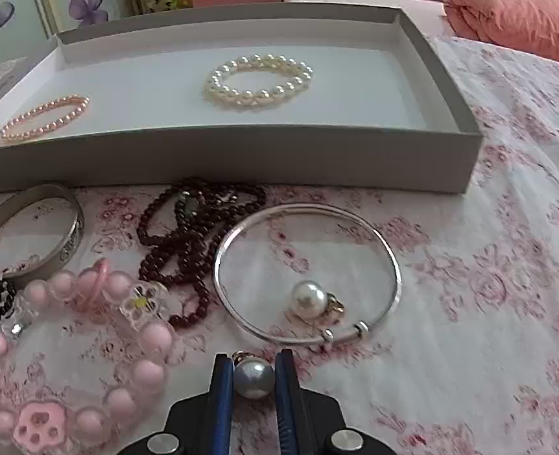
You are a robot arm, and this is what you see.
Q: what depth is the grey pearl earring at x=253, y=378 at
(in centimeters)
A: Approximately 11.3 centimeters.
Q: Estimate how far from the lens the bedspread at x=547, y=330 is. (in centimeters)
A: Approximately 12.8 centimeters.
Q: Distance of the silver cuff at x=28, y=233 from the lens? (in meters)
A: Approximately 0.175 meters.
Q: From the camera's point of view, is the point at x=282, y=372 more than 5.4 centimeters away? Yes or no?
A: Yes.
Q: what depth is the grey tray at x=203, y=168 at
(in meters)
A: Approximately 0.179 meters.
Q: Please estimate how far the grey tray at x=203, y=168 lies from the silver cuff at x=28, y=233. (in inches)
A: Approximately 3.8 inches.
